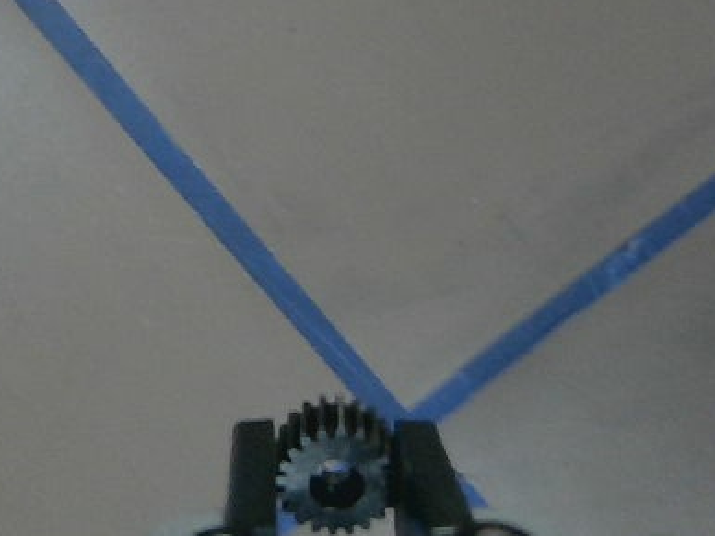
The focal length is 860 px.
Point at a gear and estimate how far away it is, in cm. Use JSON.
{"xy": [334, 444], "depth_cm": 14.6}
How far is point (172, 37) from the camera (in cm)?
25.8
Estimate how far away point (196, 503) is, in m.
0.289
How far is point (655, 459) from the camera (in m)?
0.286
